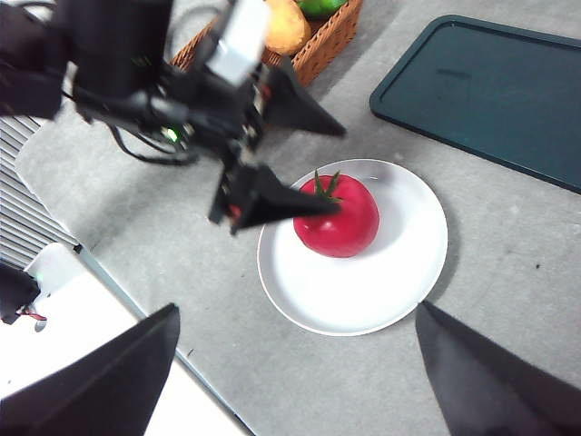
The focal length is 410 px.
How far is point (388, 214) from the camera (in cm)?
40.4
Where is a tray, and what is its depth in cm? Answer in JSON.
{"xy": [495, 91], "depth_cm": 42.8}
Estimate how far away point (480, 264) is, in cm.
35.5
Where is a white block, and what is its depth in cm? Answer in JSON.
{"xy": [68, 313], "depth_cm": 49.6}
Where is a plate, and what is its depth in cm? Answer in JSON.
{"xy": [399, 273], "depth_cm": 37.2}
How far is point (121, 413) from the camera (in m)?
0.090
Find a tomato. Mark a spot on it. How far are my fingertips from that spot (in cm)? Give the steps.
Where the fingertips would meet: pixel (301, 315), depth ~ 12.3 cm
Tomato: pixel (338, 219), depth ~ 35.0 cm
Forward = object depth - fingertip depth = 35.0 - 12.3 = 22.7 cm
Right of the fingertips ~ 3.4 cm
Down from the fingertips ~ -2.7 cm
Straight-line distance = sqrt(forward**2 + right**2 + down**2) = sqrt(22.7**2 + 3.4**2 + (-2.7)**2) = 23.1 cm
